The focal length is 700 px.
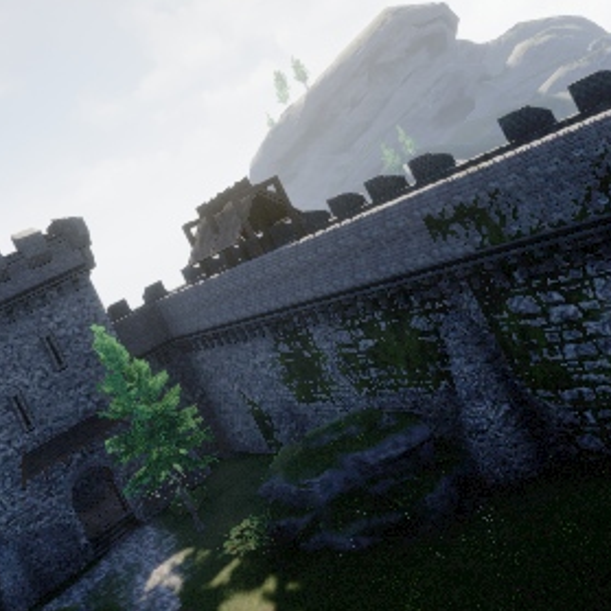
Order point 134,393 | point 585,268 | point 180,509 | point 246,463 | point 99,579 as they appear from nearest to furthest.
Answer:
point 585,268, point 134,393, point 99,579, point 180,509, point 246,463

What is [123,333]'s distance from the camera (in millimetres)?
43731

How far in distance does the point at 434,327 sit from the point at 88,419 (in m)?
21.5

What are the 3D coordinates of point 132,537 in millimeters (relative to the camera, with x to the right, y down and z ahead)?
(-9316, 11915, 38731)

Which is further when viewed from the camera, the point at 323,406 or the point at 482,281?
the point at 323,406

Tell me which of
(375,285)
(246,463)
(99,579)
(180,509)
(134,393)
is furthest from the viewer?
(246,463)

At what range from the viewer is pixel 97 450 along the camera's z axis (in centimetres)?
3961

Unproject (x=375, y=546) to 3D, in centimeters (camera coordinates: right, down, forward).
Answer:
(223, 796, 2577)

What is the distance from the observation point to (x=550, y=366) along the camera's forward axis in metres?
24.3

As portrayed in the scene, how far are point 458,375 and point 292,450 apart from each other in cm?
919

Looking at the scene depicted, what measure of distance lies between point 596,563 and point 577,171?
10229mm

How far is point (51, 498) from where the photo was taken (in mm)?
37974

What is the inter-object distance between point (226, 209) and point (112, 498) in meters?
20.5

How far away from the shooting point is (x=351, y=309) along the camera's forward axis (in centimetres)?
3050

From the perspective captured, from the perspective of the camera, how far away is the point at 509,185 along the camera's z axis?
2131 cm

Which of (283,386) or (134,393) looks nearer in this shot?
(134,393)

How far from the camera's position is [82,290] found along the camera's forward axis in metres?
40.2

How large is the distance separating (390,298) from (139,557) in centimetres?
1792

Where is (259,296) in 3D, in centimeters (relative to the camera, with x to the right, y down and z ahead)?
(-240, -61, 3481)

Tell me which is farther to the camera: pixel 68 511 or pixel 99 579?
pixel 68 511

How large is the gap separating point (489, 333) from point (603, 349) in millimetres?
4049

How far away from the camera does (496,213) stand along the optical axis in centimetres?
2218

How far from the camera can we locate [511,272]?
77.2 ft
